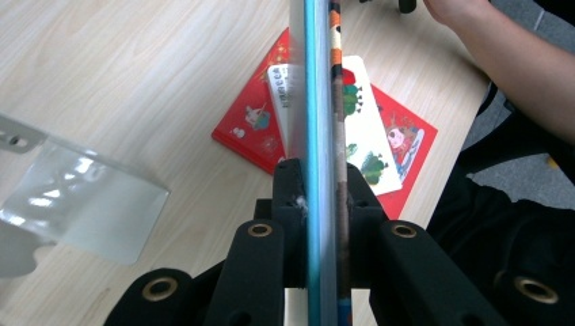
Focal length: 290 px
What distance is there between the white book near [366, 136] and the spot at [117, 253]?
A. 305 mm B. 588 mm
A
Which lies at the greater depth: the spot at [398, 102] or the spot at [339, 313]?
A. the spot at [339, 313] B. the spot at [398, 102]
B
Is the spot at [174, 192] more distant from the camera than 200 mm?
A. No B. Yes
B
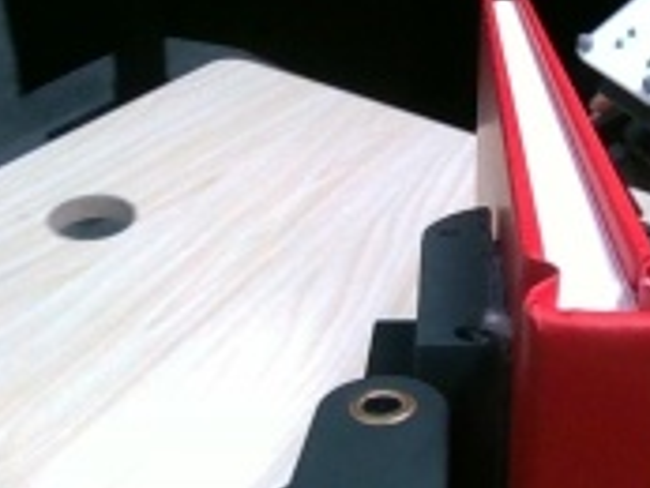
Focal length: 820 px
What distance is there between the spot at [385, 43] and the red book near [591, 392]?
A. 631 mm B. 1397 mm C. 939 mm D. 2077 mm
B
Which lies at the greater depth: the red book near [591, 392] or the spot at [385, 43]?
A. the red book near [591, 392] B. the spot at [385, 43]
B
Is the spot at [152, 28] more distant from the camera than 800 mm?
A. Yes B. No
A
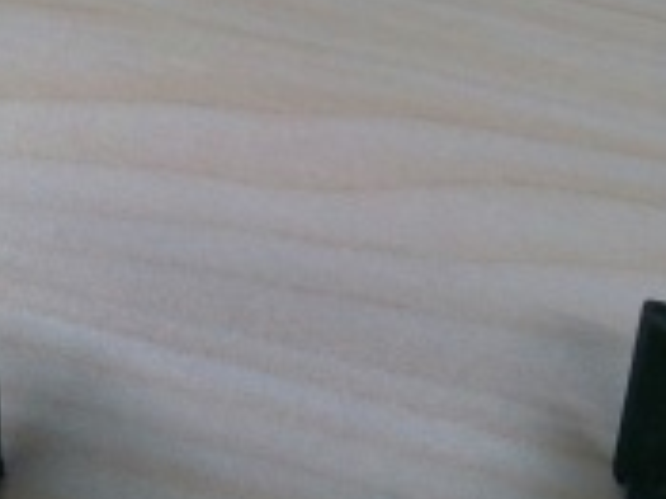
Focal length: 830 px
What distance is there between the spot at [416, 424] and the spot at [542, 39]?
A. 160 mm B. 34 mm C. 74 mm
C
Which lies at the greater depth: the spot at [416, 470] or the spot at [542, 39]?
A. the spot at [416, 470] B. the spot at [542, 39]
B
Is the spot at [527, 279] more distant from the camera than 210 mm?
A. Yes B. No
B
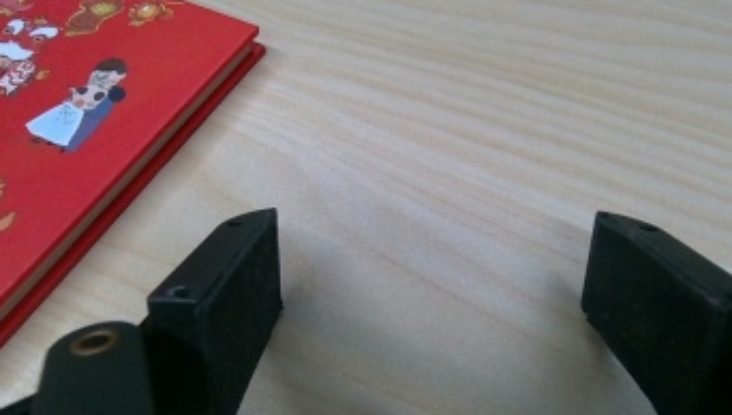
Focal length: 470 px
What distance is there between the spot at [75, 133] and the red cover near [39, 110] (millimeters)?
14 mm
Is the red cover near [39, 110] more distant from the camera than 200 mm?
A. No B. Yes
A
